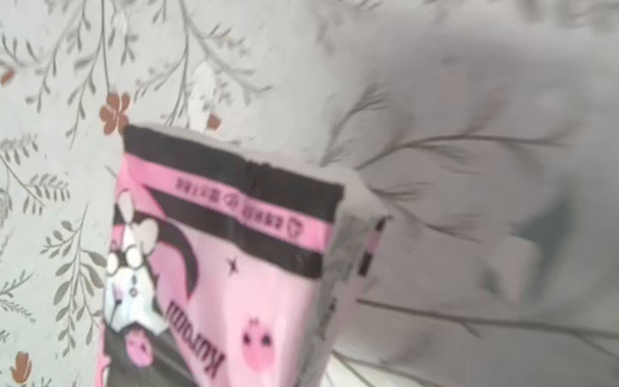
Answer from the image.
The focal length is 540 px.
The surface at <20, 306> is how far from the camera?
Answer: 0.225 m
How far away does the surface at <394, 61> sit from the point where this was shot?
Answer: 0.170 m
Is it the surface at <239, 247> or the surface at <451, 328> that's farther from the camera?
Answer: the surface at <451, 328>
whats closer to the camera the surface at <99, 264> or the surface at <237, 372>
Answer: the surface at <237, 372>
At what distance from the camera does the surface at <8, 230> appear?
Answer: 0.234 m
How far do you reckon the surface at <237, 372> is from the surface at <20, 306>?
Answer: 0.166 m
